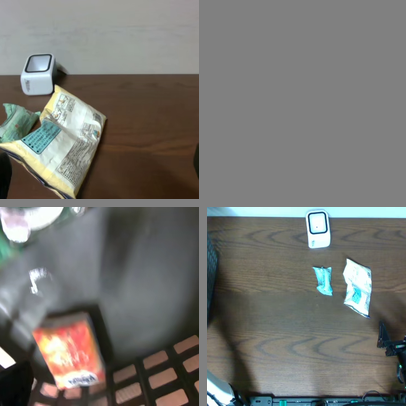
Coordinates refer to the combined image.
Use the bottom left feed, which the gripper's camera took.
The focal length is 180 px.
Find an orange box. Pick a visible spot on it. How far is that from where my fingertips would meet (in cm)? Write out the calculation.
Where the fingertips would meet: pixel (118, 370), depth ≈ 9.5 cm
Orange box: pixel (70, 352), depth ≈ 16.6 cm
Forward = object depth − fingertip depth = 16.6 − 9.5 = 7.1 cm
Right of the fingertips ≈ -4.5 cm
Down from the fingertips ≈ 0.8 cm
Straight-line distance = √(forward² + right² + down²) = √(7.1² + (-4.5)² + 0.8²) = 8.4 cm
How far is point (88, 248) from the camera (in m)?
0.155
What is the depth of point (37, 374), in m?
0.205
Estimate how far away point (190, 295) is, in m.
0.180
